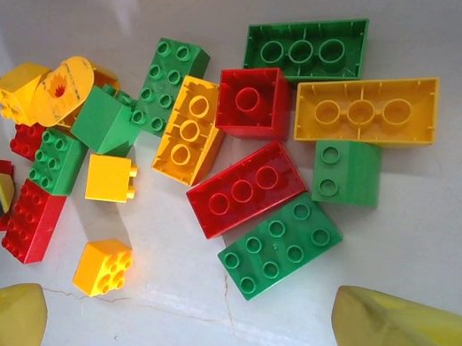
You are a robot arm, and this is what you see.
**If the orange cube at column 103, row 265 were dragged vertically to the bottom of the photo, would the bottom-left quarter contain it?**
Yes

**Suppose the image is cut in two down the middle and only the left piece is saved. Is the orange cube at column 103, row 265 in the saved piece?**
Yes

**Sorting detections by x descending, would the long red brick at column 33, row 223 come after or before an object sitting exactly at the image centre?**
After

